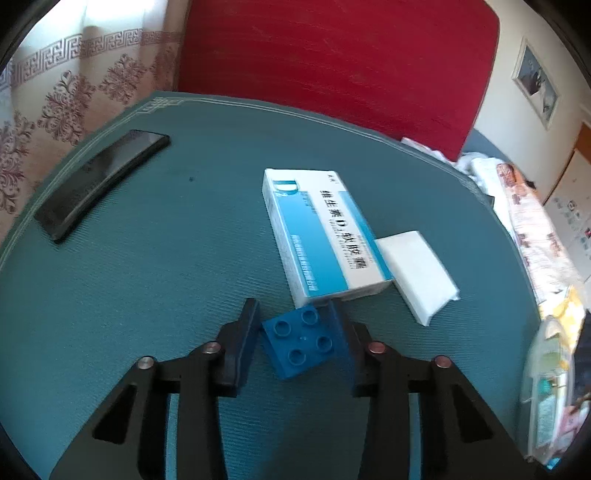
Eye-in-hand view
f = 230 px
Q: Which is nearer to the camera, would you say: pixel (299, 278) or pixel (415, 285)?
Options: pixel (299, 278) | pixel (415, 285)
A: pixel (299, 278)
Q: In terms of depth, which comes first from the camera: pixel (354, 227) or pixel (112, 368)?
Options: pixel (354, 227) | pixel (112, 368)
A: pixel (112, 368)
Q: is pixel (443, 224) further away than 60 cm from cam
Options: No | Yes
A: No
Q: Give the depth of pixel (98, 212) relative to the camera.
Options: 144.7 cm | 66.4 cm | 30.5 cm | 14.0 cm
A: 14.0 cm
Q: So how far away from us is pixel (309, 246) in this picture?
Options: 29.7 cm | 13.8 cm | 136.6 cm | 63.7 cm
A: 13.8 cm
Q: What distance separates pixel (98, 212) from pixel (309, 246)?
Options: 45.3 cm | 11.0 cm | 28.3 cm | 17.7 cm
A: 17.7 cm
